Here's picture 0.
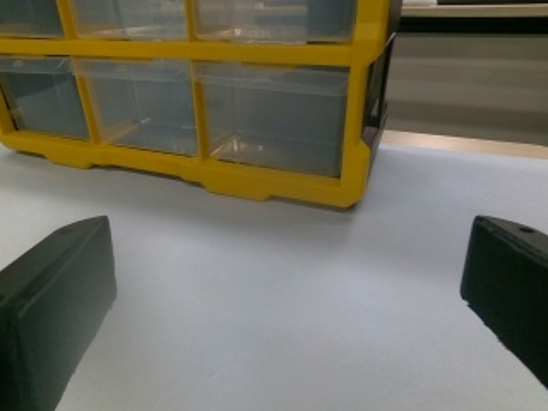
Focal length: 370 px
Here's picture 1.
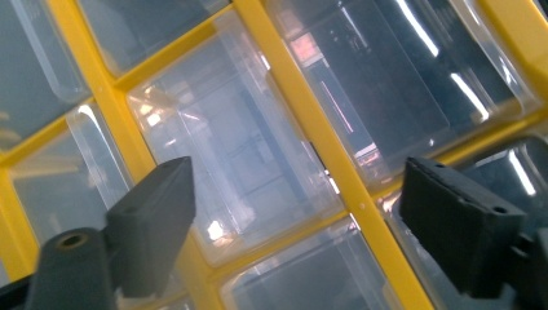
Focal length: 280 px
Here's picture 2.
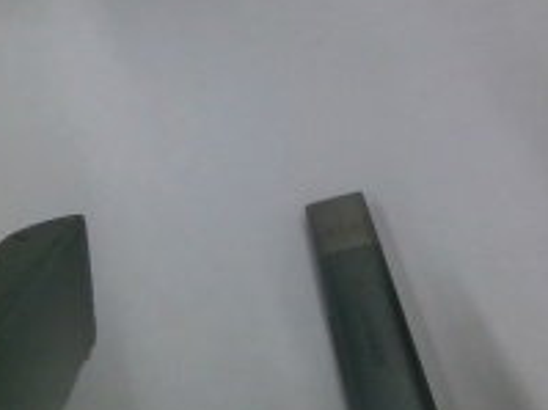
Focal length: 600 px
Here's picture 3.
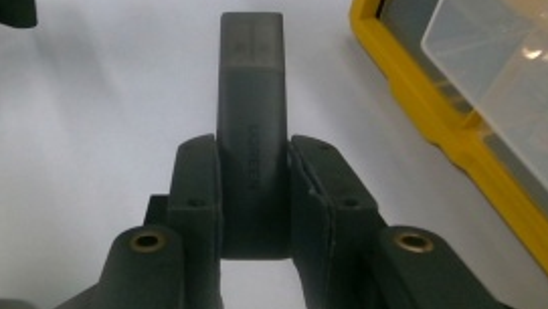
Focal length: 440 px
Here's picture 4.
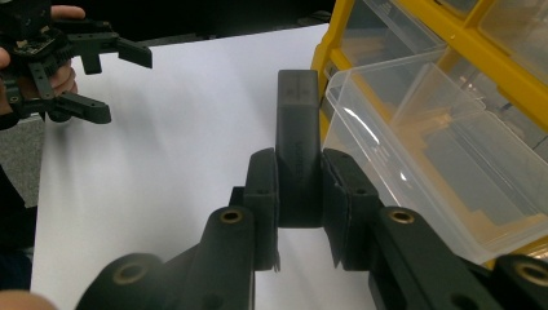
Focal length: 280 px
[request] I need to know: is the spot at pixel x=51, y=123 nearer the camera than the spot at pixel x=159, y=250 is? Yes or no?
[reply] No
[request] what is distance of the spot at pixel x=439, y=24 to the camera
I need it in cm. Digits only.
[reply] 19.0
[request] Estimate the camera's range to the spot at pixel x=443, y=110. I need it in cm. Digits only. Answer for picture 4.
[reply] 20.6
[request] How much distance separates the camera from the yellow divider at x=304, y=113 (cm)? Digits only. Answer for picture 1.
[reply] 13.9
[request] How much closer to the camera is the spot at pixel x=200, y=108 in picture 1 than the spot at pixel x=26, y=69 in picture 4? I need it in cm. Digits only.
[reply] 9.8
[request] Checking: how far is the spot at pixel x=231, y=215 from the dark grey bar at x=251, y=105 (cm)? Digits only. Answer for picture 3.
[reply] 2.4
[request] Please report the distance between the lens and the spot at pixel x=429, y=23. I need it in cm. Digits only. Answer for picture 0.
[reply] 117.4
